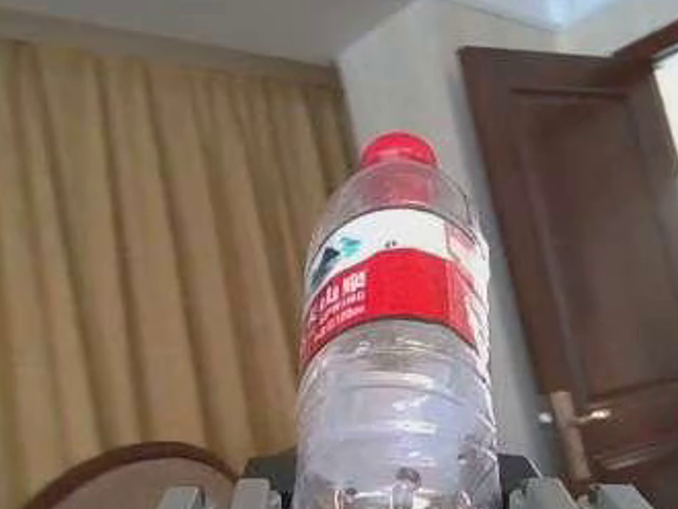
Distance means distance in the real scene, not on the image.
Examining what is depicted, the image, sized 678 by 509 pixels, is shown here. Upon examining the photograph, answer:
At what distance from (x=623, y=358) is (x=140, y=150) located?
1.651 metres

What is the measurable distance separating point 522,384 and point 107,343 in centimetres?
122.3

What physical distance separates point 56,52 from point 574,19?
1784 mm

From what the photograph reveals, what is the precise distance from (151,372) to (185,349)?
0.454 feet

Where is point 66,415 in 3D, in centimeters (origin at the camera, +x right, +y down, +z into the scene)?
(-76.9, 45.7, 227.3)

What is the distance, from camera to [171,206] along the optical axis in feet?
8.871

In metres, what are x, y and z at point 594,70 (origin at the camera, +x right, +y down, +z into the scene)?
(0.822, -0.590, 2.614)

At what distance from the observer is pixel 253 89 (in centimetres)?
308.7

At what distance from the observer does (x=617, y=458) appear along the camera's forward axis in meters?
2.193

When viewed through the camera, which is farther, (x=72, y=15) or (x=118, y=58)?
(x=118, y=58)

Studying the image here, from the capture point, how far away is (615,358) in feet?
7.588

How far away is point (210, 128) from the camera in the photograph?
2.908 m

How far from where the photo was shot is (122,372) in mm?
2424

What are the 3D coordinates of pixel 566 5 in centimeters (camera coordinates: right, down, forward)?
(82.0, -90.0, 294.3)

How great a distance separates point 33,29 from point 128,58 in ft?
1.141

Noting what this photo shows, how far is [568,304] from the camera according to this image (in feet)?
7.477

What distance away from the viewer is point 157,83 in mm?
2809

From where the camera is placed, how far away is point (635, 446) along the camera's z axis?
2.244m

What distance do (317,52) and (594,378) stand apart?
1.415 metres
